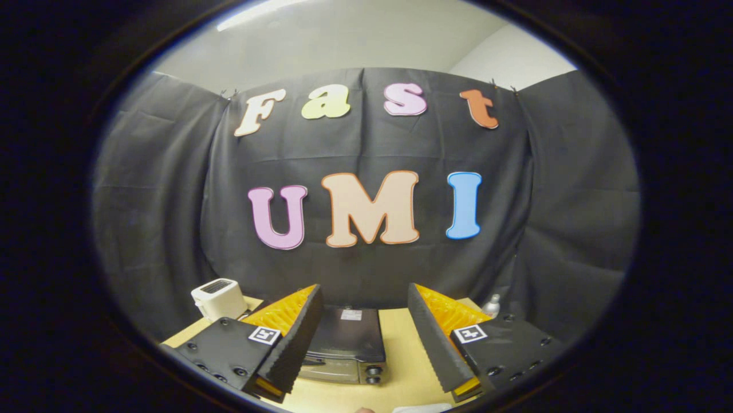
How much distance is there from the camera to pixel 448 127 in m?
0.688

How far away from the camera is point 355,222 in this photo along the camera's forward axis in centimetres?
71.2

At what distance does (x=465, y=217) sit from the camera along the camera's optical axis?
716 millimetres

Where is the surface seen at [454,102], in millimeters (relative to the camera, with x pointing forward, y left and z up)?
(677, -403, 608)

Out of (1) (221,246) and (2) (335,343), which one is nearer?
(2) (335,343)

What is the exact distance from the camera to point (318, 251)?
72.8 centimetres

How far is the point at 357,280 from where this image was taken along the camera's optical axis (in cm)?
73.5

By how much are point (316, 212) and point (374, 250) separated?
0.286 metres

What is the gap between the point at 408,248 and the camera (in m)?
0.726

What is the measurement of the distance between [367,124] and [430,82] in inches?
17.71

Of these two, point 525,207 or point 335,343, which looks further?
point 525,207

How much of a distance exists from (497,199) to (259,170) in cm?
108.7

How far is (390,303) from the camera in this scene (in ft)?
2.430

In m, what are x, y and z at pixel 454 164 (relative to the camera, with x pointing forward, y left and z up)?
(0.702, -0.349, 0.234)

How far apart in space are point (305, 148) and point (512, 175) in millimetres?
958

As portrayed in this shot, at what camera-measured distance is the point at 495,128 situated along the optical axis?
0.686m

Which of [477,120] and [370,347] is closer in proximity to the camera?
[370,347]

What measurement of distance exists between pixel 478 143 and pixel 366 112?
52.0 centimetres

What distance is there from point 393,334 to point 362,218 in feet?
1.684

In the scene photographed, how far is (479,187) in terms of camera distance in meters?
0.710

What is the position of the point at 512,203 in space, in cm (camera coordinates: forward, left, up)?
(70.9, -67.6, 5.9)
